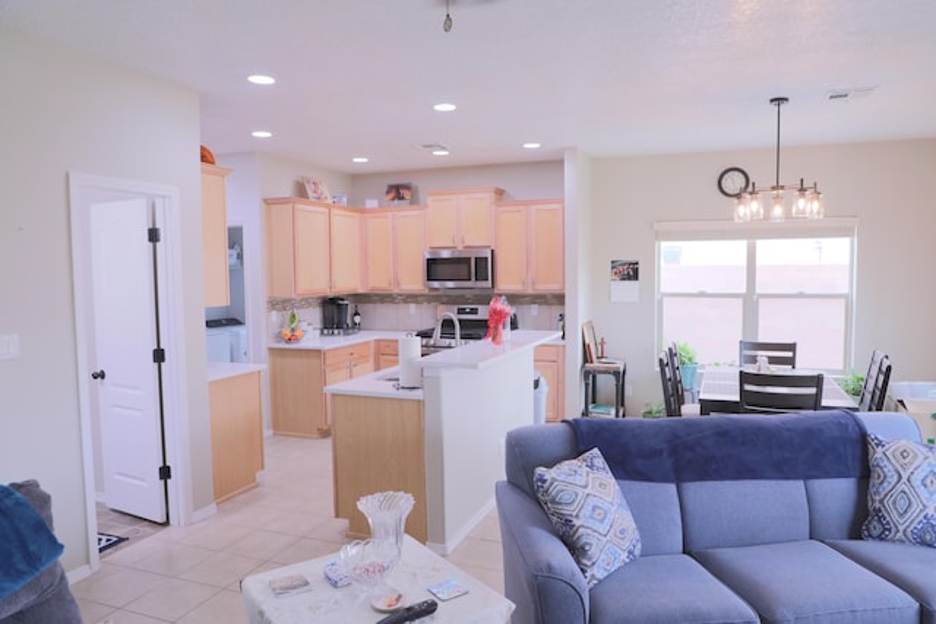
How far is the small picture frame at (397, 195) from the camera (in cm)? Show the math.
Endpoints: (384, 193), (413, 193)
Actual span ≈ 31.7 cm
Apparent span = 413 - 384 = 29 px
Focal length ≈ 620 px
Distance = focal length * actual span / apparent span = 620 * 31.7 / 29 = 677.7 cm
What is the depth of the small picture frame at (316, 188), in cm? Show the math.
Endpoints: (300, 179), (331, 202)
Actual span ≈ 40.3 cm
Apparent span = sqrt((331 - 300)^2 + (202 - 179)^2) = 39 px
Distance = focal length * actual span / apparent span = 620 * 40.3 / 39 = 640.7 cm
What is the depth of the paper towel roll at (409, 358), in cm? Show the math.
Endpoints: (409, 334), (410, 388)
Actual span ≈ 31.9 cm
Apparent span = sqrt((410 - 409)^2 + (388 - 334)^2) = 54 px
Distance = focal length * actual span / apparent span = 620 * 31.9 / 54 = 366.3 cm
